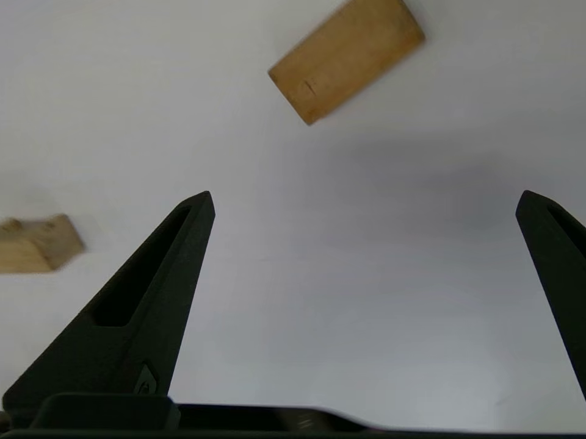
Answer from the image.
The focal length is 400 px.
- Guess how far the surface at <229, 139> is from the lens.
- approx. 0.221 metres
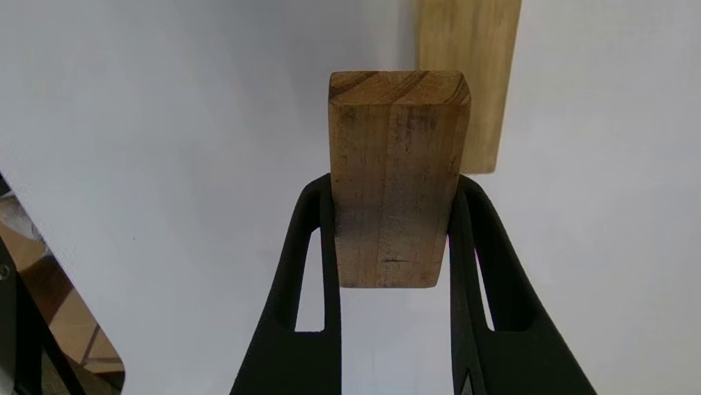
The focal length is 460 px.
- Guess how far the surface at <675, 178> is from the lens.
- approx. 0.262 metres
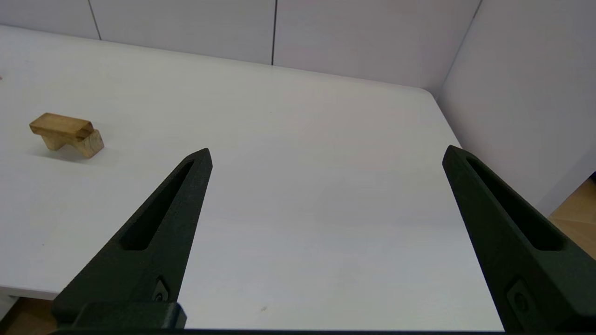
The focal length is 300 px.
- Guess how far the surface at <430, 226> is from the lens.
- approx. 0.404 metres
